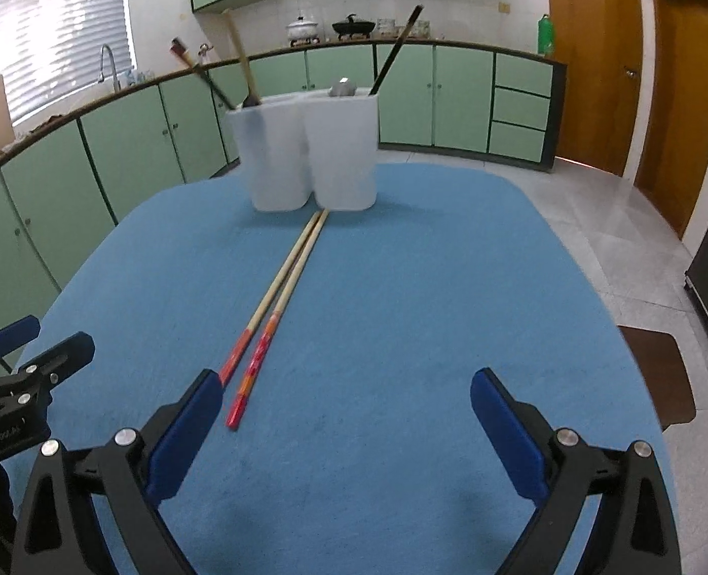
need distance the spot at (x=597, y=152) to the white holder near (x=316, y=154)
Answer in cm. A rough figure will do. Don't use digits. Two hundred seventy-four centimetres.
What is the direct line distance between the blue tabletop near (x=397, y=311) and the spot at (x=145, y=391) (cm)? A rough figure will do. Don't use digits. Nineteen centimetres.
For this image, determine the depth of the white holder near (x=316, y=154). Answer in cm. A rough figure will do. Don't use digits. Twenty-nine centimetres.
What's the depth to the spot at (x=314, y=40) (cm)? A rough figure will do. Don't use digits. One hundred seventy-two centimetres.
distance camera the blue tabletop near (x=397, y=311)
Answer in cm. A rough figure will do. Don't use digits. Twenty-two centimetres.
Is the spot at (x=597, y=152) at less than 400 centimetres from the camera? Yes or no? Yes.
